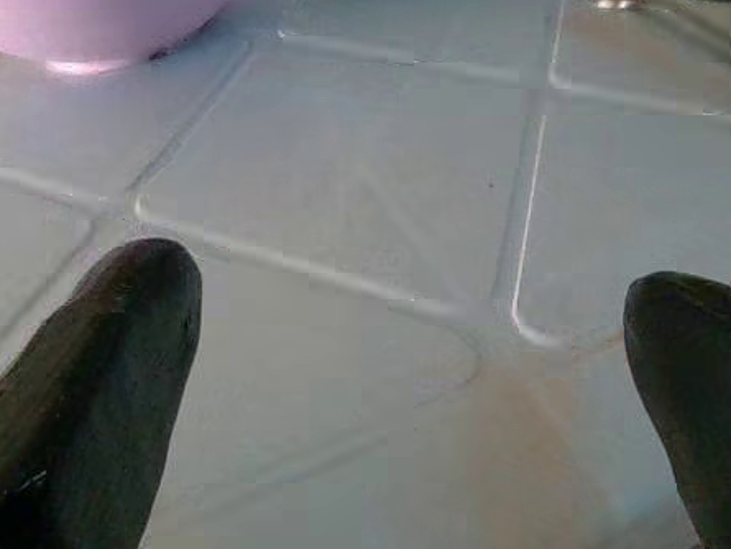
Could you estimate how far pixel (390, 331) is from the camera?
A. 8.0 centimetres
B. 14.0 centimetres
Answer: B
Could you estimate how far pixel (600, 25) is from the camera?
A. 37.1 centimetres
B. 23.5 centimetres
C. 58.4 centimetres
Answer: B
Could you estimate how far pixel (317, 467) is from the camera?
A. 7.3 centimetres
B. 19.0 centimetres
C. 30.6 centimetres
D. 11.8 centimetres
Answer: D
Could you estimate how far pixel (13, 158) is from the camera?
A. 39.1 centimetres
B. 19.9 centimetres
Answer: B
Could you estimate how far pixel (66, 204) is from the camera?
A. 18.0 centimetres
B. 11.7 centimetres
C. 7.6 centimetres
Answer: A
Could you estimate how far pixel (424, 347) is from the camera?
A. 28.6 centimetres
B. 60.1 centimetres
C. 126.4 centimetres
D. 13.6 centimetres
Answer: D
